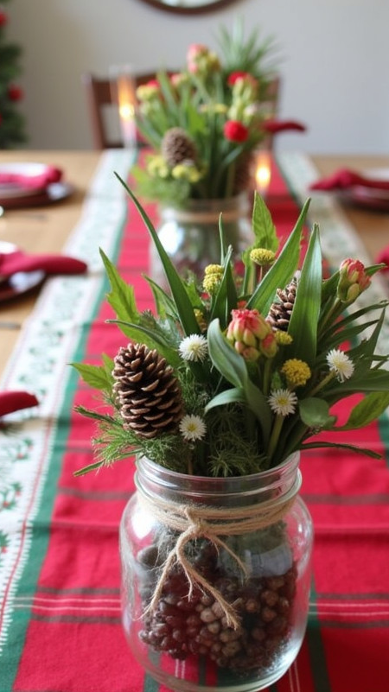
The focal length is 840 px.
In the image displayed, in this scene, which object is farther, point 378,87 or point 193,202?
point 378,87

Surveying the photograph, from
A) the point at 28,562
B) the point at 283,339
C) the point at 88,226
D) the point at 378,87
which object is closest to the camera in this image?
the point at 283,339

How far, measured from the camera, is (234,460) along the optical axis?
0.53 meters

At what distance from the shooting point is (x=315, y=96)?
139 inches

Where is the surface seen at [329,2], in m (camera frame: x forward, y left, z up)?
(3.39, -0.55, 1.41)

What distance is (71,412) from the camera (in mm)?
947

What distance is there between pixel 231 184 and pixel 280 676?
2.59 ft

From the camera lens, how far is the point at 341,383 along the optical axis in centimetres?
53

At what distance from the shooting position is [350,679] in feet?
1.96

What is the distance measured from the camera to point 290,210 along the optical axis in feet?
5.30

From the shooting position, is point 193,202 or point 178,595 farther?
point 193,202

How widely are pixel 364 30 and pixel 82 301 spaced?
2672 mm

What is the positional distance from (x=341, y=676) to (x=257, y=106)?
111cm

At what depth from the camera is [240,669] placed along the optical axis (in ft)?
1.85

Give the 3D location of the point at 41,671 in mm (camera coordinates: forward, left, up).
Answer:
(599, 108, -231)

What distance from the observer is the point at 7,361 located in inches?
41.3

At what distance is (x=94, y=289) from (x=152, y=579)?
0.76 meters

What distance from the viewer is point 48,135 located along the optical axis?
11.7 feet

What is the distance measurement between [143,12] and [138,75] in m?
1.21

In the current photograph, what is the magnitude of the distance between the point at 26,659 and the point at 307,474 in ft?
1.13

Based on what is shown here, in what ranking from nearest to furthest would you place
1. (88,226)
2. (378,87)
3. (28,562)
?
(28,562)
(88,226)
(378,87)

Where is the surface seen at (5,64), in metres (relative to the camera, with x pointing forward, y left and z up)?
(3.18, 0.73, 1.08)
